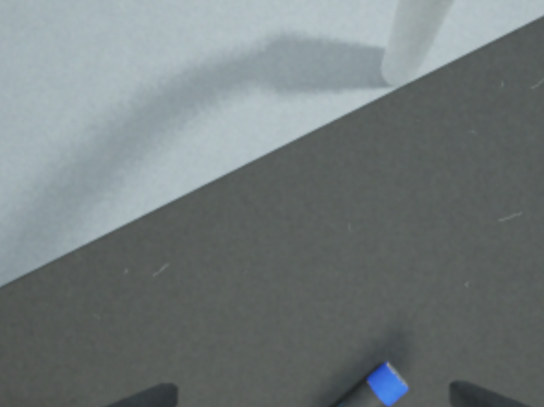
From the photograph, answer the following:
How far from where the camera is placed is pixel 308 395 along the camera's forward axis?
0.997ft

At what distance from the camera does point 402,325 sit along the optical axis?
0.296 m

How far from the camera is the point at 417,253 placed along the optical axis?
29.7 centimetres

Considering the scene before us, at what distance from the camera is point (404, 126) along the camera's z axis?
302 mm

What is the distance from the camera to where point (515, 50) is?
293 mm

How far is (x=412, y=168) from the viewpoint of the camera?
300mm

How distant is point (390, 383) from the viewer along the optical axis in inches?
10.87

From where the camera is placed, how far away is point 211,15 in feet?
3.922

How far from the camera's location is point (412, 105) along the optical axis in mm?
302
